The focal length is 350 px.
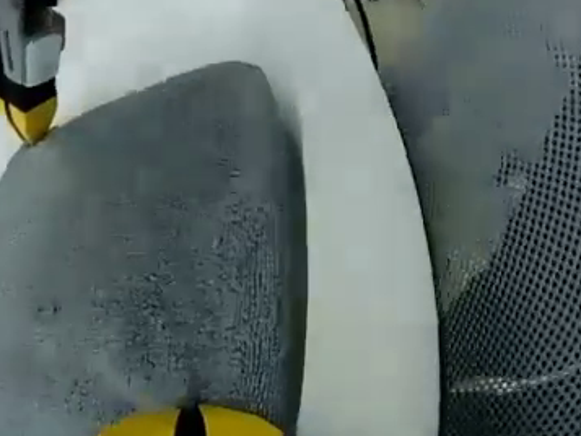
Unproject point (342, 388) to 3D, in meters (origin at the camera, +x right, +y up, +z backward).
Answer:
(0.023, -0.063, -0.119)

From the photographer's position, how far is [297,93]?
0.657 feet

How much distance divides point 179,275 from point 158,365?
34 millimetres

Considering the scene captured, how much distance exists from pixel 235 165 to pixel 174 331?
68mm

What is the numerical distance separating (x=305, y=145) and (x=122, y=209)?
96mm

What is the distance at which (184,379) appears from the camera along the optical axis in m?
0.105

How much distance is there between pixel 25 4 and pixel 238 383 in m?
0.186

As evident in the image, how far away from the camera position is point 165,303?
0.380 ft

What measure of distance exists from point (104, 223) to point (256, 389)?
9.2 cm

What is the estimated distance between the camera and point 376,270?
143mm

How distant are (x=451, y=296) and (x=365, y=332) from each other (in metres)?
0.043

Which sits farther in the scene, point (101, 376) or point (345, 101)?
point (345, 101)

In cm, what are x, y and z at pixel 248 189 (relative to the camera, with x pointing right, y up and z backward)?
(-1.6, 1.1, -13.1)

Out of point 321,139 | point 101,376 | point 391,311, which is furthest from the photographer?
point 321,139

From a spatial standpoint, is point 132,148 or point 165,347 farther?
point 132,148

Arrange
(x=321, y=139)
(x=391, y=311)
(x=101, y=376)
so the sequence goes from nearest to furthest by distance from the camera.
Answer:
(x=101, y=376), (x=391, y=311), (x=321, y=139)

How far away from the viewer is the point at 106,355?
0.108 m

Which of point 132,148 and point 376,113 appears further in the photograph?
point 376,113

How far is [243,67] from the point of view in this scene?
0.525ft

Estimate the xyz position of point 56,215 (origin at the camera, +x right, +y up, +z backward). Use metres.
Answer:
(-0.109, 0.003, -0.135)

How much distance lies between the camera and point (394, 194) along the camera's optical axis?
162mm

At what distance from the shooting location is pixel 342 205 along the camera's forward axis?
0.159 m

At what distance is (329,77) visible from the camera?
0.684ft
